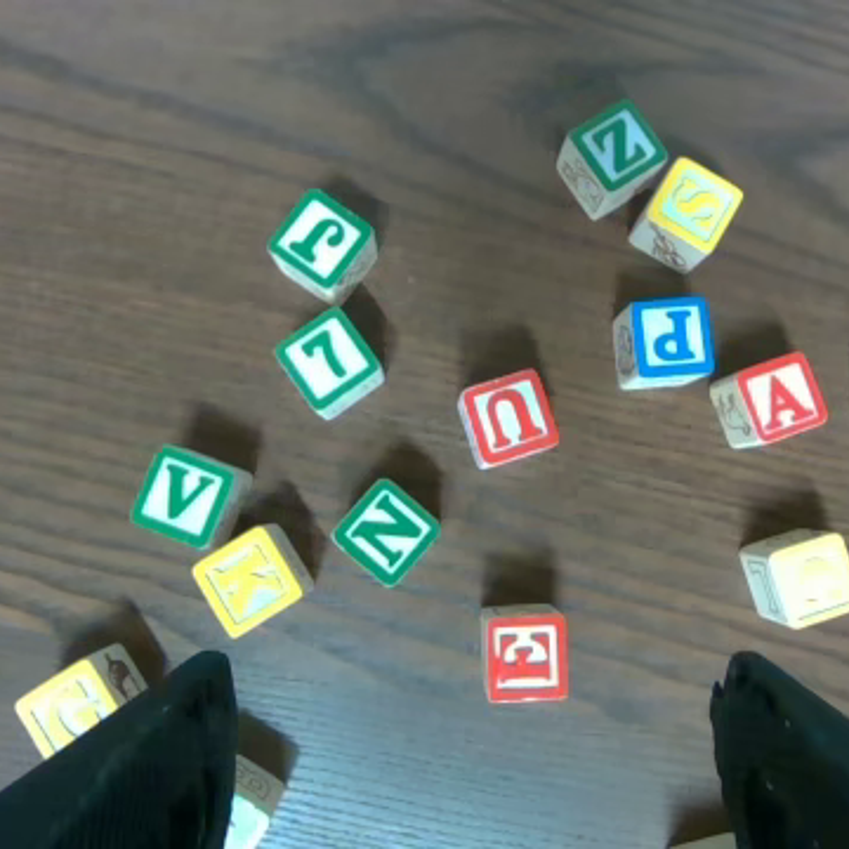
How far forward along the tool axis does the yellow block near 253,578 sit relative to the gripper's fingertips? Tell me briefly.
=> The yellow block near 253,578: 151 millimetres.
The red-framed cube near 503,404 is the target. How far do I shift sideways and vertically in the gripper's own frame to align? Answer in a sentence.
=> The gripper should go 13 millimetres to the right and 47 millimetres down.
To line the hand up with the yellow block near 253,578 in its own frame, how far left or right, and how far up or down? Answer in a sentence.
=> Aligning the claw with the yellow block near 253,578 in the gripper frame takes 77 millimetres to the left and 98 millimetres down.
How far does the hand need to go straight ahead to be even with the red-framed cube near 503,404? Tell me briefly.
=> Still 189 millimetres.
